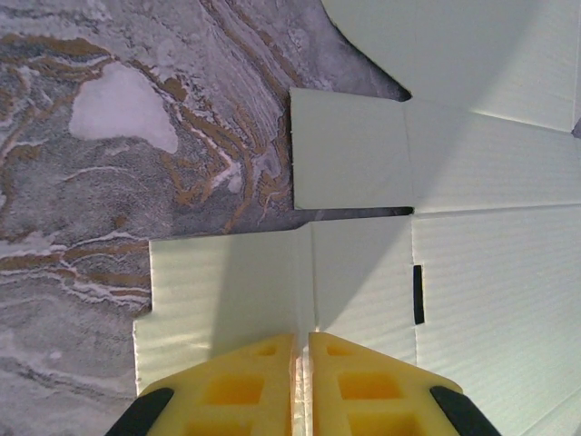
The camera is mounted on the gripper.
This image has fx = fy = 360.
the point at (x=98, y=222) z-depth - 7.4 cm
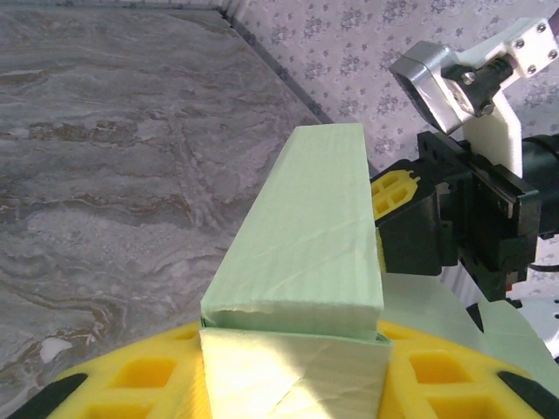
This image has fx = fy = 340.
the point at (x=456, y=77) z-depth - 15.3 cm
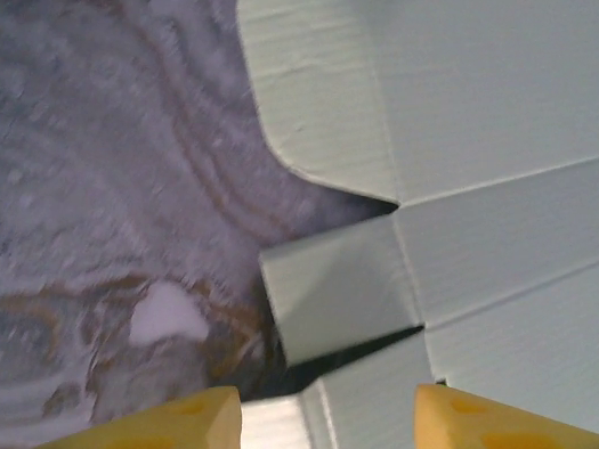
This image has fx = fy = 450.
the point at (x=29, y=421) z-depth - 11.6 cm
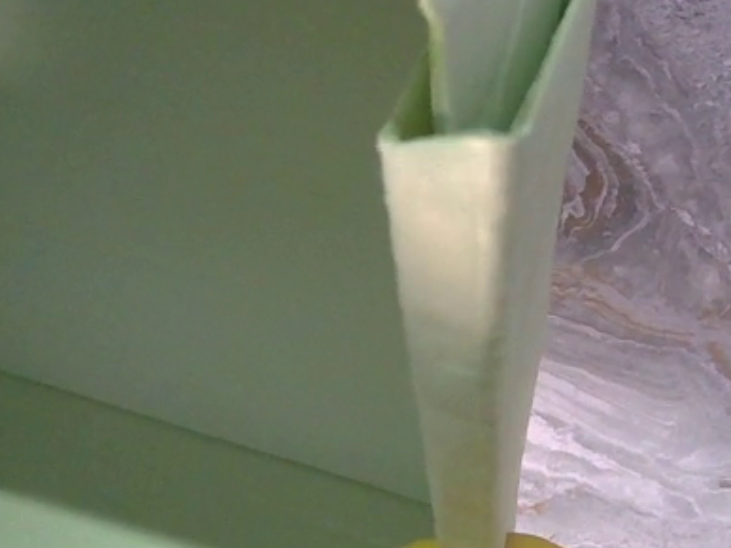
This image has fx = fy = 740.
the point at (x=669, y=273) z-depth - 26.3 cm
